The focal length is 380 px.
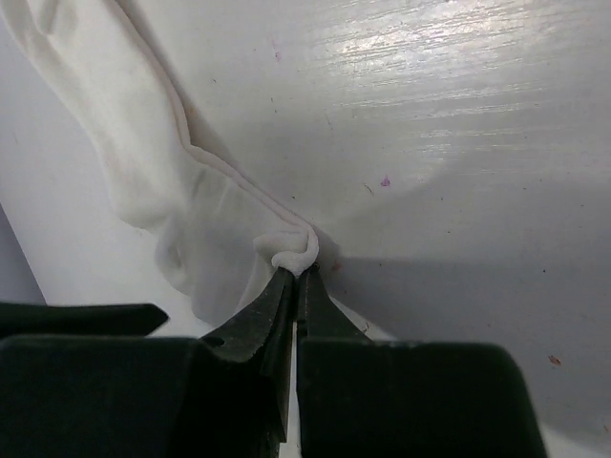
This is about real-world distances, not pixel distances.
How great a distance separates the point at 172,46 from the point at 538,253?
6.13 inches

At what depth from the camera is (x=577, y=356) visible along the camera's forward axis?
97 mm

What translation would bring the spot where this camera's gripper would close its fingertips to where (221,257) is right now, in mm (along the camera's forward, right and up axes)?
(40, -41, 3)

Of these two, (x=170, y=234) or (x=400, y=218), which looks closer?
(x=400, y=218)

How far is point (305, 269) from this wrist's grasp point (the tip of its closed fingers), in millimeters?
12

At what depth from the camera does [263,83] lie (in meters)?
0.13

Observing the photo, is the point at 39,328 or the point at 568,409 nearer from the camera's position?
the point at 568,409

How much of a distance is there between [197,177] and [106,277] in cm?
21.8

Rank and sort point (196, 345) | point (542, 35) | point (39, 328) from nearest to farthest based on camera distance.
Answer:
point (196, 345)
point (542, 35)
point (39, 328)

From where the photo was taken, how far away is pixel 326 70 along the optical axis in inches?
4.47

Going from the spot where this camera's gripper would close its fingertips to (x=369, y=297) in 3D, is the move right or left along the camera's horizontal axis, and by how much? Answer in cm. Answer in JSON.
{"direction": "right", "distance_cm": 2.6}

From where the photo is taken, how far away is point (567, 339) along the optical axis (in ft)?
0.32

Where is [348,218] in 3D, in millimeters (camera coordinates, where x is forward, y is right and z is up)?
(129, 12, 3)

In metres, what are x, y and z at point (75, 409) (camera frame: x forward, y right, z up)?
(0.030, -0.019, -0.015)

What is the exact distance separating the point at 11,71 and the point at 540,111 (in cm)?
40.3

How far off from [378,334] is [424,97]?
8.6 cm

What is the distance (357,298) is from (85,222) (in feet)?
0.93

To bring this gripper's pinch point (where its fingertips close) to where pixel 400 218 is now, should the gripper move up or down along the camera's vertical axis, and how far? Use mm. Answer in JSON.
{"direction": "up", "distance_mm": 21}

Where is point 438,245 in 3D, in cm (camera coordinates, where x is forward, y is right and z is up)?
(11.1, 3.7, -0.6)

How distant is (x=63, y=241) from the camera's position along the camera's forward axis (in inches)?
15.38

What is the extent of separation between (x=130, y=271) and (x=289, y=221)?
0.659ft

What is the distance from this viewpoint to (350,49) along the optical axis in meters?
0.11

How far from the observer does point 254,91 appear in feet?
0.45

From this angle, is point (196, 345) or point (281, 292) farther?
point (281, 292)

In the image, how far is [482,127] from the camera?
0.301 feet

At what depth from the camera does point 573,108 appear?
7.9cm

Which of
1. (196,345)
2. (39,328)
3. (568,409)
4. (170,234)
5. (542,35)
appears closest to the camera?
(196,345)
